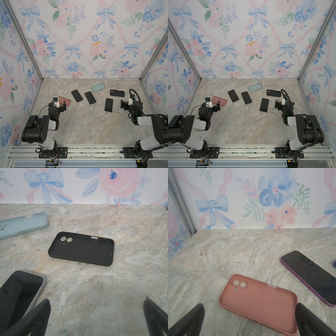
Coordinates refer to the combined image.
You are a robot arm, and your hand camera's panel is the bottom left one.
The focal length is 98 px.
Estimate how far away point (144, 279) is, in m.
0.194
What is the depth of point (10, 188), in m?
0.391
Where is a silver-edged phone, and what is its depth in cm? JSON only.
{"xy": [9, 297], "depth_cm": 16.5}
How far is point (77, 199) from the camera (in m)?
0.411
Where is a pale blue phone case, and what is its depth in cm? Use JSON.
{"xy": [18, 225], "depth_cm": 29.9}
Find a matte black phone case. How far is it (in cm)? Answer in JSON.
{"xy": [82, 248], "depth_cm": 23.8}
